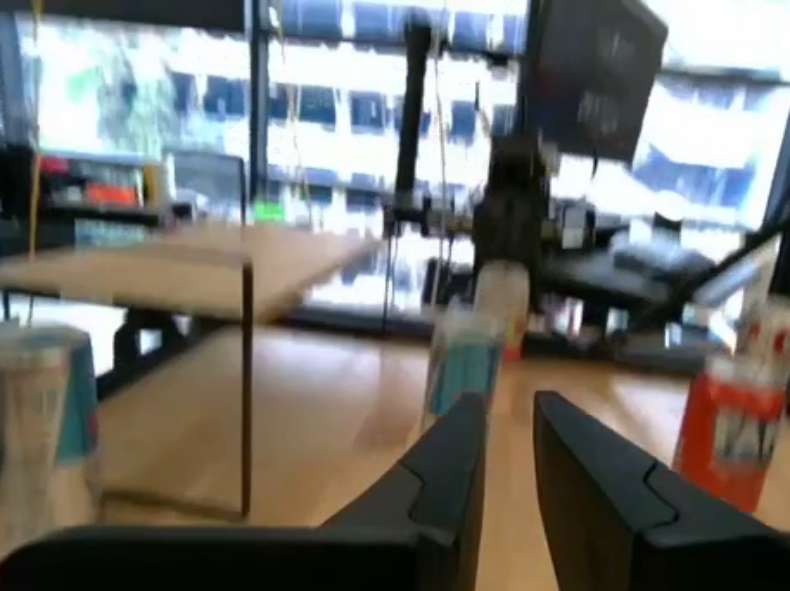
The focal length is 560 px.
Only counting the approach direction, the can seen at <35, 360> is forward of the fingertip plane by 6.4in.
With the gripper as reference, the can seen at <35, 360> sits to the left.
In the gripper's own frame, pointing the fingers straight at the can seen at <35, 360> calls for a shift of 8.9in left and 2.5in down.
